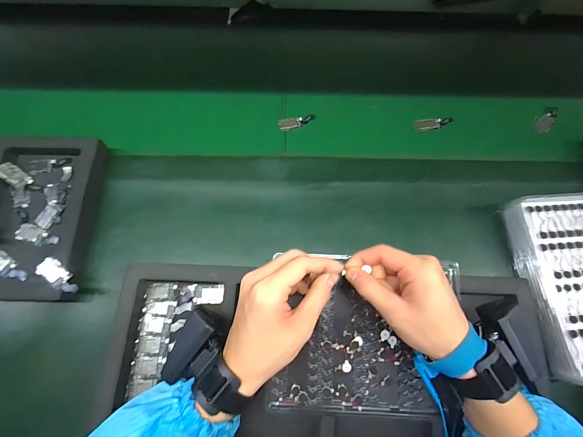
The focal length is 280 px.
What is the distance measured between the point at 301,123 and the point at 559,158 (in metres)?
0.397

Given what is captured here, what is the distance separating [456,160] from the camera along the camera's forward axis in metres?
0.431

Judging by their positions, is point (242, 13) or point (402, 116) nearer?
point (402, 116)

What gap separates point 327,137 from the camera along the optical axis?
0.464 m

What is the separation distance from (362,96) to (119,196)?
0.417 m

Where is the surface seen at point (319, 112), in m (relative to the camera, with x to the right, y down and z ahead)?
(0.046, -0.177, 0.475)

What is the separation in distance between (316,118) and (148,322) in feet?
1.261

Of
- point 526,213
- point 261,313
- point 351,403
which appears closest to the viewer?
point 261,313

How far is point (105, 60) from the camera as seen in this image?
62.9 cm

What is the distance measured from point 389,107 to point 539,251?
0.299 m

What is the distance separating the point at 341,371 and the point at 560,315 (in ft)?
0.869

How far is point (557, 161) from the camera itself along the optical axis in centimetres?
43.0

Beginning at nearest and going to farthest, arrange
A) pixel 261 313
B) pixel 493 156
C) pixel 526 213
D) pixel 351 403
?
pixel 261 313
pixel 351 403
pixel 526 213
pixel 493 156

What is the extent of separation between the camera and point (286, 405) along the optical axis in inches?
11.97

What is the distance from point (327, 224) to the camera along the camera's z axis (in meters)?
0.400

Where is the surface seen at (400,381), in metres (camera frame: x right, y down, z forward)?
(0.120, 0.180, 0.314)

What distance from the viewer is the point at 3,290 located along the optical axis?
0.355 metres

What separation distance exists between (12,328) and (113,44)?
566mm

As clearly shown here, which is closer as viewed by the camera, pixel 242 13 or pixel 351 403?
pixel 351 403

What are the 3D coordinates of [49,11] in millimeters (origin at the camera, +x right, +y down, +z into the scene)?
(-488, -416, 573)

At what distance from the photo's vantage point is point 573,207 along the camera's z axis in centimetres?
37.1

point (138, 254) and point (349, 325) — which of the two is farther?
point (138, 254)

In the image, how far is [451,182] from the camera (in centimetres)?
41.9
